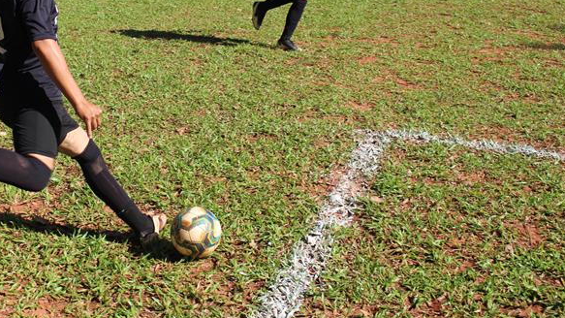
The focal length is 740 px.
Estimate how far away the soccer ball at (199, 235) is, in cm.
384.0
